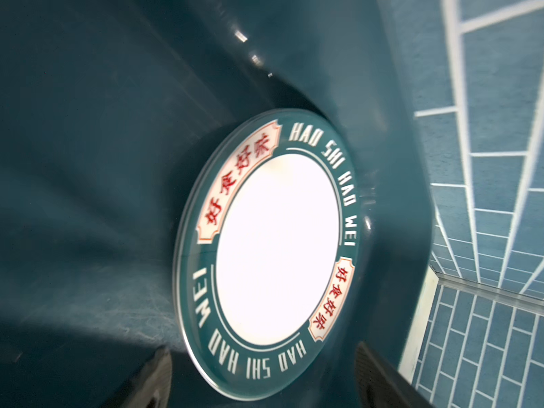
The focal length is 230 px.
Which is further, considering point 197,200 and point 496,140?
point 496,140

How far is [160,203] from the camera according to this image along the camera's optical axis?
0.382 feet

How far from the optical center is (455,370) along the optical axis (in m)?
0.681

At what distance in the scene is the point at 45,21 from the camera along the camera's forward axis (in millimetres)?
82

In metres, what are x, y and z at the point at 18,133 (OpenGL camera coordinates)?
(-0.090, 0.024, -0.079)

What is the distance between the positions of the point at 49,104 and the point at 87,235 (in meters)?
0.049

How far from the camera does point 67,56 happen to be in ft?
0.285

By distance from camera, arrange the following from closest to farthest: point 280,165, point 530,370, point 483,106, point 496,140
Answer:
point 280,165
point 483,106
point 496,140
point 530,370

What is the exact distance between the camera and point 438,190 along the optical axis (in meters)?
0.302

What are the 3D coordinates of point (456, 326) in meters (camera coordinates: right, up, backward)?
(0.583, -0.363, -0.720)

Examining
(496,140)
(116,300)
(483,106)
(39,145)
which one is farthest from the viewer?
(496,140)

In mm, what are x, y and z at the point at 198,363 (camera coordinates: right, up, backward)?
(-36, -73, -105)

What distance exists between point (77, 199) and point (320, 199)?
0.153 meters

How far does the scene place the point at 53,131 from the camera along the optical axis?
8.6cm

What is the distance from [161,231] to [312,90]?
0.125m

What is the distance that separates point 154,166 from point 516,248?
52.0 cm

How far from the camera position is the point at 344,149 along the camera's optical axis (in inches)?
7.39

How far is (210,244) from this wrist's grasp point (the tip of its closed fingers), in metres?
0.052

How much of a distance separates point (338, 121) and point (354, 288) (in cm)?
17.7

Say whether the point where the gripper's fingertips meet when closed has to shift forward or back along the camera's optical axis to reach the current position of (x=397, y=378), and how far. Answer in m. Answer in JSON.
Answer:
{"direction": "back", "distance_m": 0.020}

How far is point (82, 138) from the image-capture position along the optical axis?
0.092 metres

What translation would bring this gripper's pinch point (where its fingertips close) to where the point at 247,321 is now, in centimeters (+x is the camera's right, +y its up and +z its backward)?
(-1.1, -1.3, -5.2)

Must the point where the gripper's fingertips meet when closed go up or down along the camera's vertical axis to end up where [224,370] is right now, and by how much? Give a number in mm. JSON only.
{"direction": "down", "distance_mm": 29}

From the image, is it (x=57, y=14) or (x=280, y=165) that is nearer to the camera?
(x=57, y=14)

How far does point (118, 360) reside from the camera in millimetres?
108

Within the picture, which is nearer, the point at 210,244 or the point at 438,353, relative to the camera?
the point at 210,244
